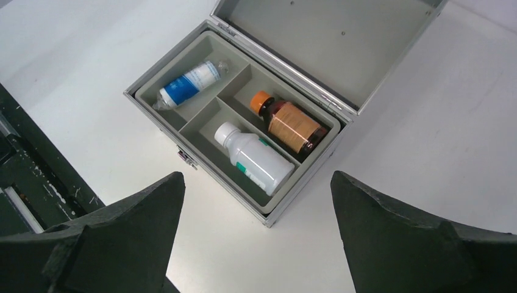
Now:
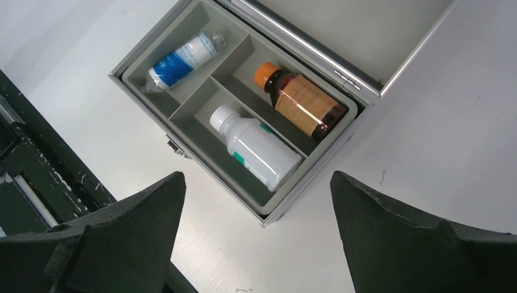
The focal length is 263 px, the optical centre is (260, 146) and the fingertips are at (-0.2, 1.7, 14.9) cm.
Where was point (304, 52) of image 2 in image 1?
[296, 79]
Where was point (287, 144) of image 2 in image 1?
[282, 155]
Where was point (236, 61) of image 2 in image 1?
[237, 86]
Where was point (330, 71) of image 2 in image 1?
[318, 94]
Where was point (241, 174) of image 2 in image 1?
[243, 181]
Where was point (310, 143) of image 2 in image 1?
[298, 157]
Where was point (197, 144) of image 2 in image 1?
[205, 154]
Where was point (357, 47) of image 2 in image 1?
[339, 77]
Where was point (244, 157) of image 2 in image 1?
[245, 166]
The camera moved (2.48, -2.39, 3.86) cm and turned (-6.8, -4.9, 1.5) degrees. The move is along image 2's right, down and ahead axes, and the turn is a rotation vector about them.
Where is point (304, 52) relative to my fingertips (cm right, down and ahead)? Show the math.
In image 1: (296, 79)
Lens distortion: small
Corrected for the turn = (296, 79) rotated by (6.8, 4.9, -1.5) degrees = (319, 42)
Disparity in x = 319 − 304 = 15 px
Pixels from centre = 319 − 260 = 59 px
Depth = (focal length × move right − pixels from centre × move ahead) / disparity = (263 × 2.48 − 59 × 3.86) / 15 = (652.24 − 227.74) / 15 = 424.5 / 15 = 28.3 cm
Right of the camera = (x − centre x) × depth / focal length = (304 − 260) × 28.3 / 263 = 4.7 cm
Down from the camera = (y − centre y) × depth / focal length = (52 − 146) × 28.3 / 263 = -10.1 cm
Offset = (right, down, depth) − fingertips = (4.7, -10.1, 28.3) − (-0.2, 1.7, 14.9) = (4.9, -11.8, 13.4) cm
Would closing now pinch that exact spot? no
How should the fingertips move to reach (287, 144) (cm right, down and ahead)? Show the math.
In image 1: (282, 155)
Lens distortion: small
Corrected for the turn = (282, 155) rotated by (6.8, 4.9, -1.5) degrees = (305, 123)
Disparity in y = 123 − 144 = -21 px
Pixels from centre = 123 − 146 = -23 px
Depth = (focal length × move down − pixels from centre × move ahead) / disparity = (263 × (-2.39) − (-23) × 3.86) / (-21) = (-628.57 − (-88.78)) / (-21) = -539.79 / (-21) = 25.7 cm
Right of the camera = (x − centre x) × depth / focal length = (287 − 260) × 25.7 / 263 = 2.6 cm
Down from the camera = (y − centre y) × depth / focal length = (144 − 146) × 25.7 / 263 = -0.2 cm
Offset = (right, down, depth) − fingertips = (2.6, -0.2, 25.7) − (-0.2, 1.7, 14.9) = (2.8, -1.9, 10.8) cm
Would closing now pinch that exact spot? no
